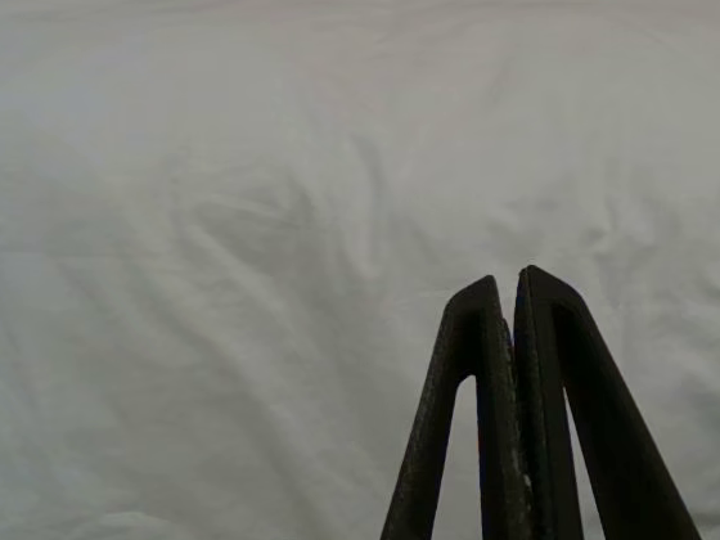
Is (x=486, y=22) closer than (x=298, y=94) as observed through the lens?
No

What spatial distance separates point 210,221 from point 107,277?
0.067 meters

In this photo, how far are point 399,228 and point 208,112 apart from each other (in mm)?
133

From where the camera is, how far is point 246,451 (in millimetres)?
497

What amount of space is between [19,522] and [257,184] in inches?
9.76

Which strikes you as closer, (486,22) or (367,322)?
(367,322)

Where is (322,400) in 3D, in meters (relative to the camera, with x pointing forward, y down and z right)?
(0.487, 0.077, -0.021)

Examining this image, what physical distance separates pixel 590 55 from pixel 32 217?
1.145 feet

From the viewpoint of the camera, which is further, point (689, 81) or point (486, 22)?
point (486, 22)

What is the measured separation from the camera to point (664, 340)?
45.1 centimetres

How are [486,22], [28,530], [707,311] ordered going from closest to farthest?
[707,311], [28,530], [486,22]

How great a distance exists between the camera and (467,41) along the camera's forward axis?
0.559 meters

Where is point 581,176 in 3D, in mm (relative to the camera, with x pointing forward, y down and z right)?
(471, -52, 127)

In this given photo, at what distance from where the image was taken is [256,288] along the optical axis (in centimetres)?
48.5

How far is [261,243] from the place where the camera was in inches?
19.02

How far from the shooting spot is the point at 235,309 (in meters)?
0.485

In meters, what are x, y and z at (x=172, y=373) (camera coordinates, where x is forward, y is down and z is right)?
(0.491, 0.061, -0.106)

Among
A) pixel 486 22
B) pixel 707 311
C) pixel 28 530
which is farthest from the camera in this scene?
pixel 486 22

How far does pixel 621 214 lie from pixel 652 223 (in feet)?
0.058

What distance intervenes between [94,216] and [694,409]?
0.356 m

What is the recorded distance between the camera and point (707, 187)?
457 mm

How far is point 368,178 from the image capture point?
0.481m

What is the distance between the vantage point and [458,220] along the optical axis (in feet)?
1.539
